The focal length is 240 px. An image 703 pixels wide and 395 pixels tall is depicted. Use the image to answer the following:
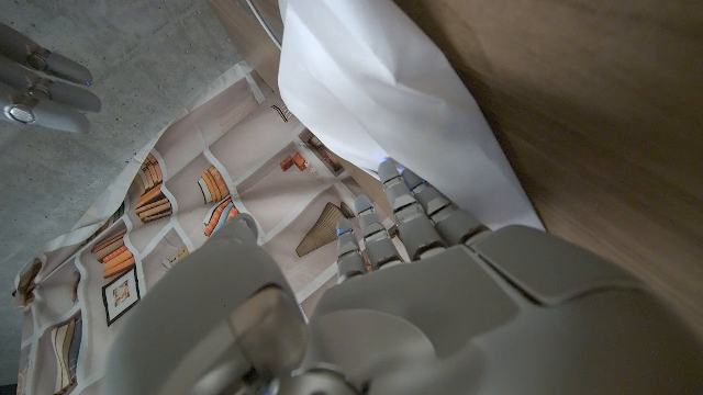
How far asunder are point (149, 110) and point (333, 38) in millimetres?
860

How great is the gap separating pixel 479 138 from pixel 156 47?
856mm

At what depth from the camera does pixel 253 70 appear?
769 mm

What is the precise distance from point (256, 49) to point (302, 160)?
228mm

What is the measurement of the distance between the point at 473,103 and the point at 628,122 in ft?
0.171

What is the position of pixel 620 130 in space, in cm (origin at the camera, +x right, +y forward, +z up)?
(8.7, 7.8, 2.2)

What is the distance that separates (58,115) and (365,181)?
355 mm

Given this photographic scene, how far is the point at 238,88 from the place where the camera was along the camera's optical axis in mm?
770

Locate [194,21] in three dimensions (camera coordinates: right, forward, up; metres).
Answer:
(-0.410, 0.664, 0.456)

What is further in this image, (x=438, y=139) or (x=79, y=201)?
(x=79, y=201)

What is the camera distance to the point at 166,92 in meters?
0.724

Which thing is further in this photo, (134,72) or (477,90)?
(134,72)

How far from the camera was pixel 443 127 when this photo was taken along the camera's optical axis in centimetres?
11.4

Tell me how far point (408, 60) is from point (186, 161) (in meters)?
0.771

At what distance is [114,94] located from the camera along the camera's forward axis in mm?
659

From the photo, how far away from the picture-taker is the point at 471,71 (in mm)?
110

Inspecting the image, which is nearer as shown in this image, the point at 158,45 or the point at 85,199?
the point at 158,45

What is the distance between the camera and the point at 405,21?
11.0 cm

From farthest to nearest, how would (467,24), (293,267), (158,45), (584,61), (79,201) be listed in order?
(79,201), (158,45), (293,267), (467,24), (584,61)

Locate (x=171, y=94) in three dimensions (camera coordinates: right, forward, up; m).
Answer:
(-0.523, 0.734, 0.301)

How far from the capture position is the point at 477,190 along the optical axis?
0.414 feet

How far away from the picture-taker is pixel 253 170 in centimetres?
63.3

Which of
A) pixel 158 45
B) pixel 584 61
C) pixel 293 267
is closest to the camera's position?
pixel 584 61
